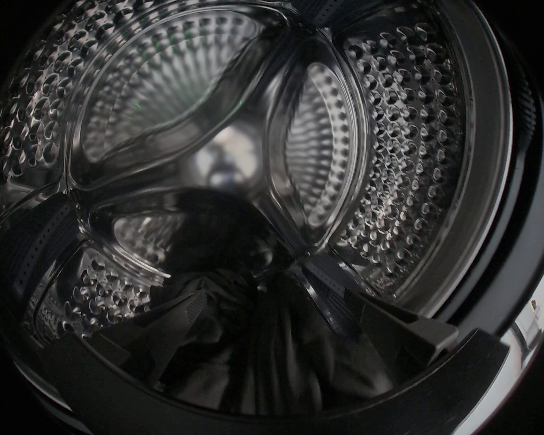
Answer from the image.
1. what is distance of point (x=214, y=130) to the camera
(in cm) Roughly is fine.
13 cm
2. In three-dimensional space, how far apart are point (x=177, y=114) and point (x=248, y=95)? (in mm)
80 mm
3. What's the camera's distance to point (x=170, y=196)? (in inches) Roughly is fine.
6 in
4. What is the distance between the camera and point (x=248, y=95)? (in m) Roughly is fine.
0.13 m
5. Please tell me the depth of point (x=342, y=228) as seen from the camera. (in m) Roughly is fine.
0.28 m
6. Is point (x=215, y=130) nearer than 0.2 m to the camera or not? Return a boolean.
true
